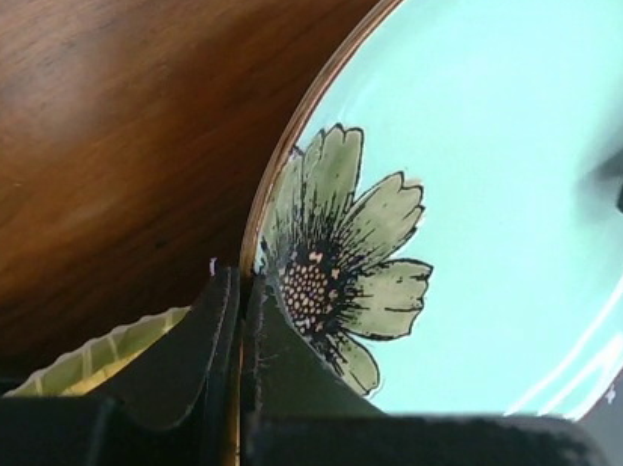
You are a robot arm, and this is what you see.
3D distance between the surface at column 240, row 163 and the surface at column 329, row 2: 3 in.
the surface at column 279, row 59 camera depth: 8 in.
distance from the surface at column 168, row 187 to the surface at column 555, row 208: 6 in.
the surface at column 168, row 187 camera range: 8 in.
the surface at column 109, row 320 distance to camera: 8 in.
